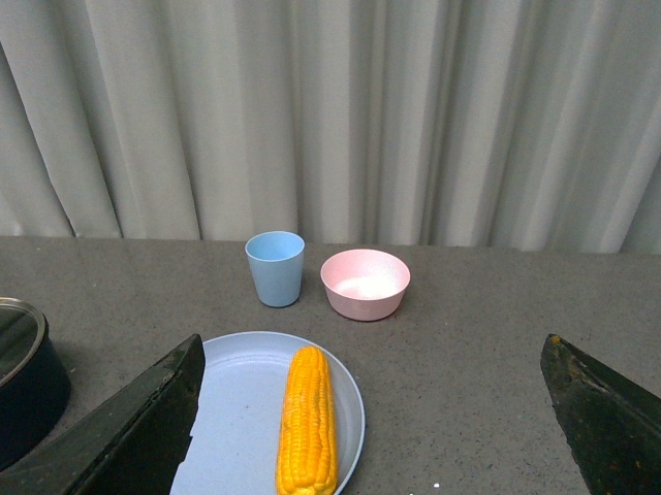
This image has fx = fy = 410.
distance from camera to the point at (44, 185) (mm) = 675
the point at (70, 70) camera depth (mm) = 581
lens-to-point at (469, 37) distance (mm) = 572
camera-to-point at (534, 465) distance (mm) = 358
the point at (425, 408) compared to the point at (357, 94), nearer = point at (425, 408)
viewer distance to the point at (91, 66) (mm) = 582
